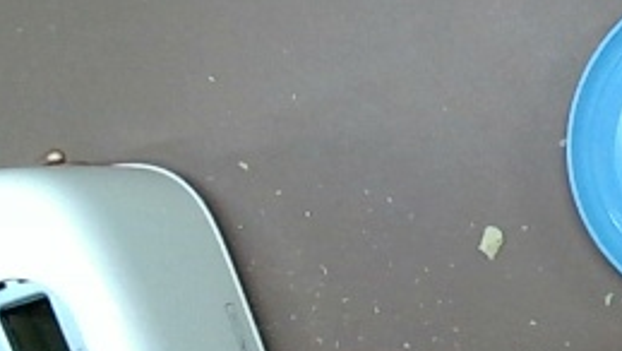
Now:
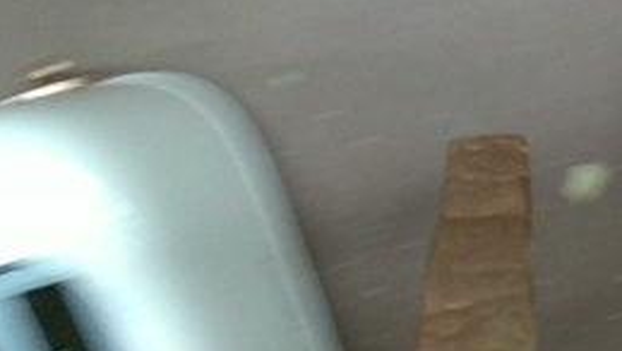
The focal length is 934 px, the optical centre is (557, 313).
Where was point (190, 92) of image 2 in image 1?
[165, 172]
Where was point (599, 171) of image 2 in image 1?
[504, 231]
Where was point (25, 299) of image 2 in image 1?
[16, 312]
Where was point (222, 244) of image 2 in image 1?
[174, 277]
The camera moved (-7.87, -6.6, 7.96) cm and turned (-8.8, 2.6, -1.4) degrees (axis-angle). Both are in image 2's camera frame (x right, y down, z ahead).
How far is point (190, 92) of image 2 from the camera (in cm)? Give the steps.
Same point in image 1: (165, 172)
Lens distortion: small
Without the rotation = (165, 172) rotated by (8.8, -2.6, 1.4) degrees = (104, 5)
Parallax in y = 5 - 92 = -87 px
Pixels from centre = 5 - 313 = -308 px
Depth = (focal length × move down - pixels from centre × move ahead) / parallax = (934 × (-6.6) - (-308) × 7.96) / (-87) = (-6164.4 - (-2451.68)) / (-87) = -3712.72 / (-87) = 42.7 cm
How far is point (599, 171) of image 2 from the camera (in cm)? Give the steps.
Same point in image 1: (504, 231)
Lens distortion: small
Without the rotation = (504, 231) rotated by (8.8, -2.6, 1.4) degrees = (463, 81)
Parallax in x = 463 - 599 = -136 px
Pixels from centre = 463 - 557 = -94 px
Depth = (focal length × move right - pixels from centre × move ahead) / parallax = (934 × (-7.87) - (-94) × 7.96) / (-136) = (-7350.58 - (-748.24)) / (-136) = -6602.34 / (-136) = 48.5 cm
